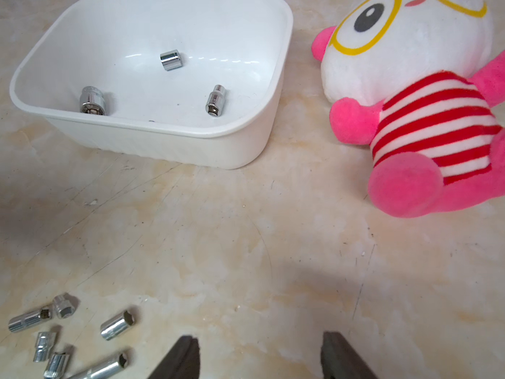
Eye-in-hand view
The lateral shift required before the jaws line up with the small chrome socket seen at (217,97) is 4.3 centimeters to the left.
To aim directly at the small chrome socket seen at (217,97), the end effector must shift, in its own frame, up.
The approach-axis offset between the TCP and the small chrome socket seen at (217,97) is 21.8 centimeters.
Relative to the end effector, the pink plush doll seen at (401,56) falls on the right.
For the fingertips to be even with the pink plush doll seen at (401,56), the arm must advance 13.4 centimeters.
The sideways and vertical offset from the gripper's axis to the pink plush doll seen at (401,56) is 9.9 centimeters to the right and 10.4 centimeters up.
